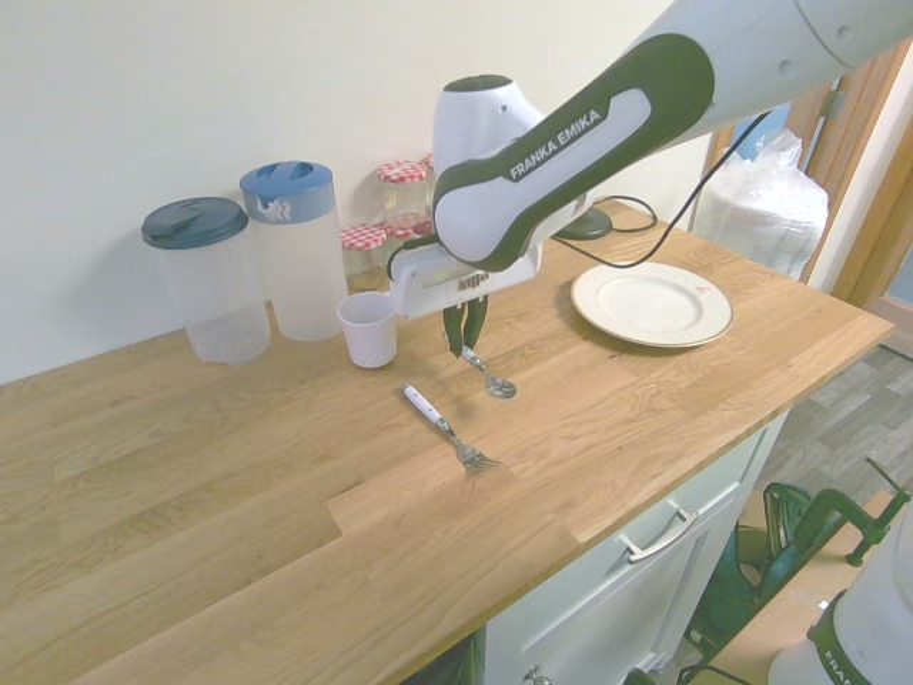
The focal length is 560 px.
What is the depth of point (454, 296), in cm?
67.1
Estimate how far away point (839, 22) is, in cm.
30.9
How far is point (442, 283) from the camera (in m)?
0.649
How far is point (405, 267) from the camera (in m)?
0.616
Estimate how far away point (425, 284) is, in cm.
64.0
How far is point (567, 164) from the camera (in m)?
0.403
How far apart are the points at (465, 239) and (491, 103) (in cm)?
14.4
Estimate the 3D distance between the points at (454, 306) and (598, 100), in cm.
35.4
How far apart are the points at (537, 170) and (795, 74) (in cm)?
16.9
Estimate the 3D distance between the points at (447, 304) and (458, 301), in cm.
1.6
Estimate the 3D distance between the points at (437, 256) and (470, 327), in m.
0.139
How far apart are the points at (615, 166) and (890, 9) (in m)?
0.161
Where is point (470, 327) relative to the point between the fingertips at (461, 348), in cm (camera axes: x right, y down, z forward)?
1.1, -2.9, -3.0
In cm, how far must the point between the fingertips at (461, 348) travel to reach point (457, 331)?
4.9
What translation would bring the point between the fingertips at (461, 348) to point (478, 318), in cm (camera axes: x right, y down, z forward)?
2.2, -4.0, -3.6
